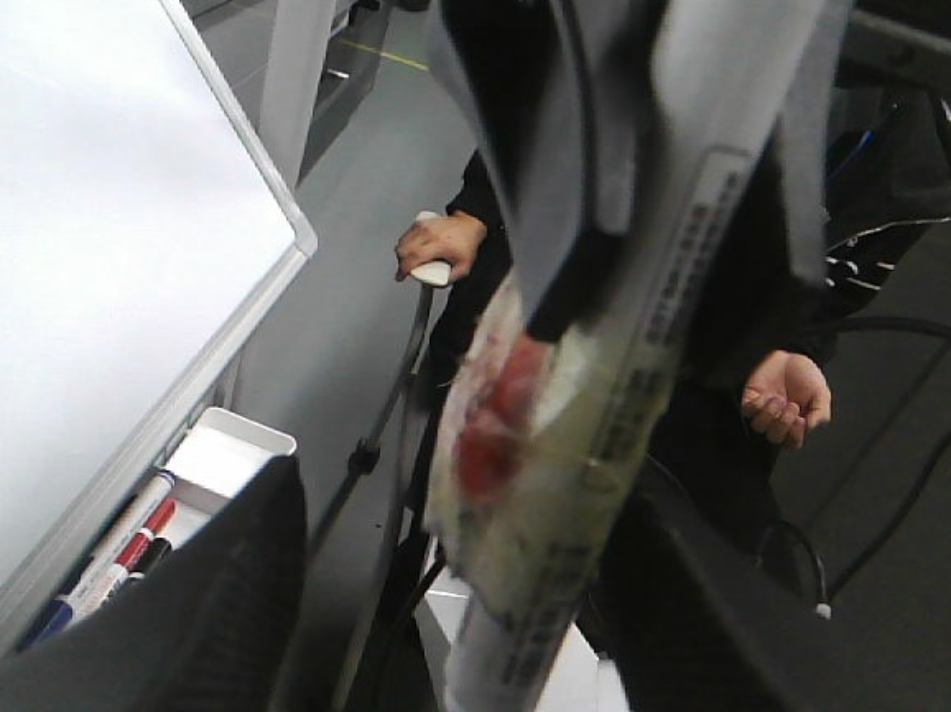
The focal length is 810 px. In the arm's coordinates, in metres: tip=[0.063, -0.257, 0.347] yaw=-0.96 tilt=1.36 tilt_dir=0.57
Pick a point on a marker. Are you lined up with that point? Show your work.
Marker: pixel (593, 467)
Going straight down, the gripper lands at: (459, 515)
Error right in the image ≈ 0.007 m
Error up in the image ≈ -0.016 m, ignoring height (the point only appears above the landing spot because of the viewpoint)
Image right, in the arm's axes = (cos(yaw), sin(yaw)) = (cos(-0.96), sin(-0.96)) = (0.574, -0.819)
Image up, in the arm's axes = (-sin(yaw), cos(yaw)) = (0.819, 0.574)
Move = error right × image right + error up × image up = 0.007 × (0.574, -0.819) + (-0.016) × (0.819, 0.574) = (-0.009, -0.015) m
Goal = tip + move = (0.063, -0.257) + (-0.009, -0.015) = (0.054, -0.272) m
Distance to move = √((-0.009)² + (-0.015)²) = 0.017 m
Lined up (within 0.02 m)? 0.017 < 0.02, so yes
